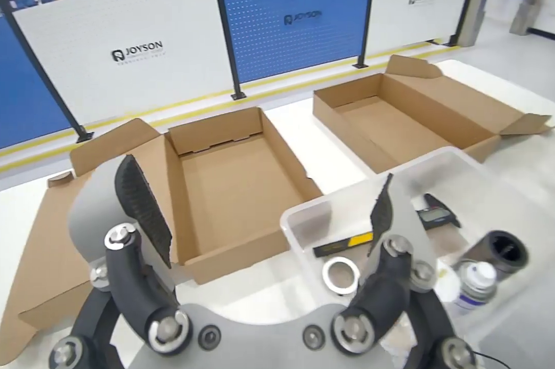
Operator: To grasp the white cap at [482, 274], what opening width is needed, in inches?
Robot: approx. 1.0 inches
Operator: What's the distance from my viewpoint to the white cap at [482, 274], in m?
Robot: approx. 0.217 metres
